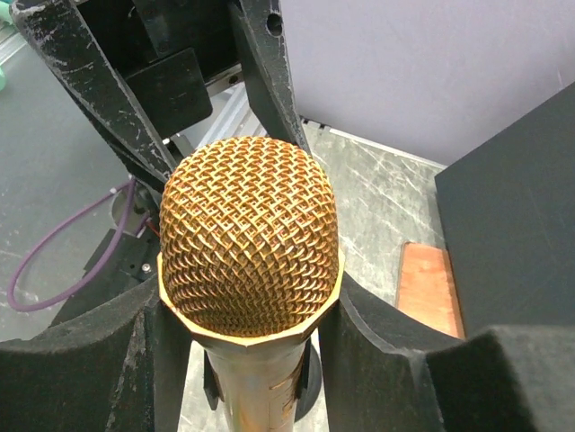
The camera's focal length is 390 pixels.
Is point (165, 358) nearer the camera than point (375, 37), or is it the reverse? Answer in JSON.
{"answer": "point (165, 358)"}
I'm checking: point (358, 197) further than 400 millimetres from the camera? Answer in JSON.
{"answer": true}
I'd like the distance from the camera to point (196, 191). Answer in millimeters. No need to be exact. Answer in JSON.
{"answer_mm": 85}
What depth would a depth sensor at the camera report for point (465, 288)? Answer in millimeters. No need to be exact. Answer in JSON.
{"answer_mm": 477}
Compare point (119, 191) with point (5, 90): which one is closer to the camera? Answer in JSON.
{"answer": "point (119, 191)"}
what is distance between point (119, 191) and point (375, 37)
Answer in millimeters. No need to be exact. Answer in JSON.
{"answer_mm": 421}
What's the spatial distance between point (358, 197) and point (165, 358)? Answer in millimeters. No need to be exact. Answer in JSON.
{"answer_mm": 511}
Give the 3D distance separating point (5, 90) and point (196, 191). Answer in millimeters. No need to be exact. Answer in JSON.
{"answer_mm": 765}
